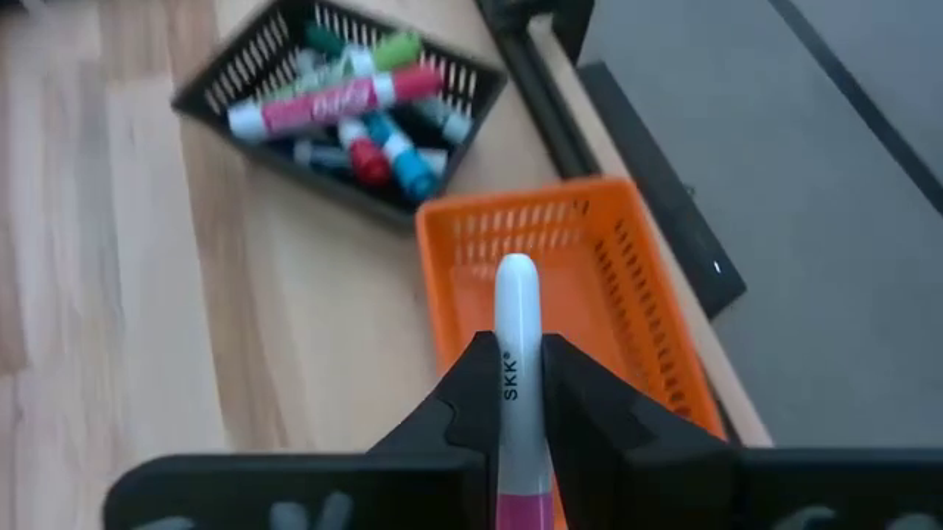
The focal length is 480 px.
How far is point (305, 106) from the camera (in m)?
0.265
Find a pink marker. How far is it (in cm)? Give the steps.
Pixel: (263, 119)
Opposite edges: (229, 126), (441, 81)
Size in the image = √((441 − 229)² + (126 − 81)²) = 217 px
Actual size ≈ 11.8 cm
Distance from the camera = focal length × actual size / size in the image = 480 × 11.8 / 217 = 26.1 cm
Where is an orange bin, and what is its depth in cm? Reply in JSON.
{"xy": [570, 223], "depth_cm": 26.8}
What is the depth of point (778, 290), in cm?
119.7
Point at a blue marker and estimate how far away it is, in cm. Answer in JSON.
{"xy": [414, 174], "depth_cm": 25.5}
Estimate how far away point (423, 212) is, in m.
0.232
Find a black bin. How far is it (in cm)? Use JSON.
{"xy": [251, 68], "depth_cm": 28.7}
